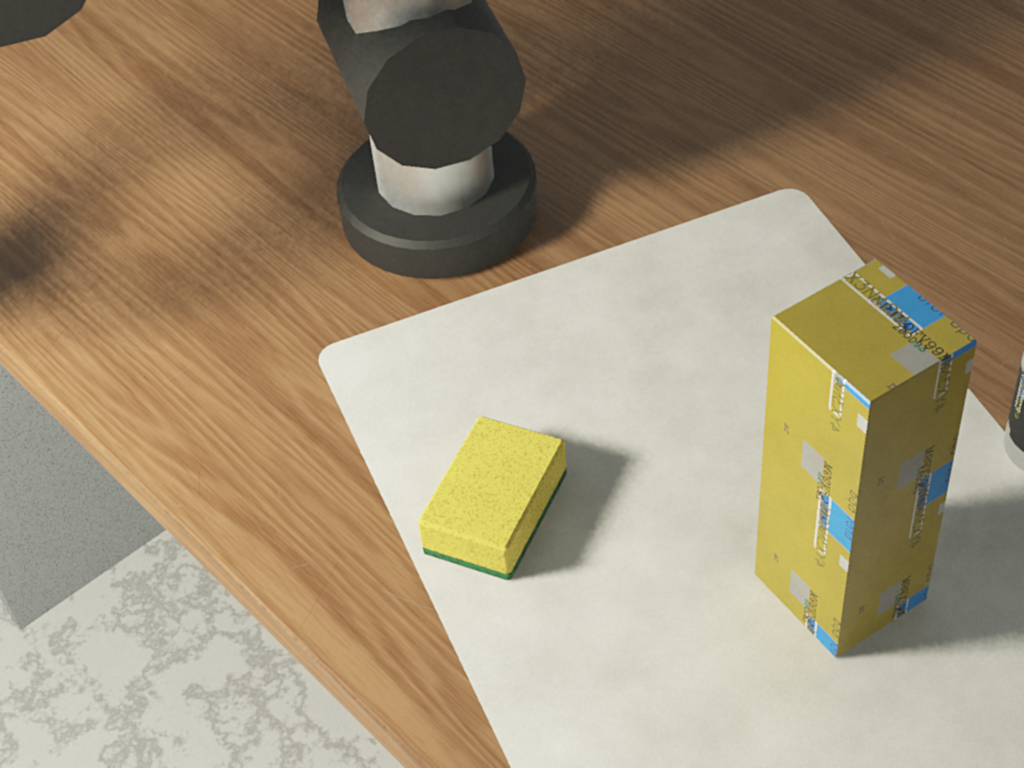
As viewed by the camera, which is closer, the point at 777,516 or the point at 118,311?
the point at 777,516

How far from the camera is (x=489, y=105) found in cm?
106.5

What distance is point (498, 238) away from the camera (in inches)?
44.73

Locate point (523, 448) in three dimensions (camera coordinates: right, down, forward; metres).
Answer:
(0.007, 0.038, 1.002)

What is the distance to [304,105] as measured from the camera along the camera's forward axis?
1285 millimetres

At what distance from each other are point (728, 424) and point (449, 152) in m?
0.247

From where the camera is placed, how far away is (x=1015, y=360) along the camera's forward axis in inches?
41.92

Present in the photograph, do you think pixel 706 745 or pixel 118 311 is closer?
pixel 706 745

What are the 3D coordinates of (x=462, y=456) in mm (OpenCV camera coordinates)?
(-29, 43, 1001)

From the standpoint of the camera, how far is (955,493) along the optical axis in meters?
0.998

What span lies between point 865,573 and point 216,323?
1.568 feet

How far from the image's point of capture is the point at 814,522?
874mm

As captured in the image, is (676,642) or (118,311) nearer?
(676,642)

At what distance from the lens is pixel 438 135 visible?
1068 mm

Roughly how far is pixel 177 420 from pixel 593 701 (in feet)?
1.103

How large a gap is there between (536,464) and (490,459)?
0.090 ft

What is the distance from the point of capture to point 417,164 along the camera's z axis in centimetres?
107.9

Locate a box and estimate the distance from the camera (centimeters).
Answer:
(858, 452), 80.1 centimeters
